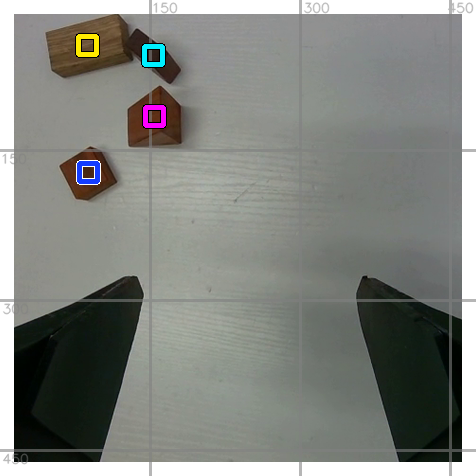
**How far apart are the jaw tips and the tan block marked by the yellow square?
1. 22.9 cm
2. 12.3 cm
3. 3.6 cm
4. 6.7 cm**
1

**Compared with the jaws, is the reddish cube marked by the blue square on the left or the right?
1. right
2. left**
2

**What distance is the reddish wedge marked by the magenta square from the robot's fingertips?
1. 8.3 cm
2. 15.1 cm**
2

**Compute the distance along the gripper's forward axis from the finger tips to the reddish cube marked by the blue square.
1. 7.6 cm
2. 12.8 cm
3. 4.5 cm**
2

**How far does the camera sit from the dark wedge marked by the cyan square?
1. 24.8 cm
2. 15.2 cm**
1

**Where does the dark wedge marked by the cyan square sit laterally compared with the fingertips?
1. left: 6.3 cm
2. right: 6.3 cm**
1

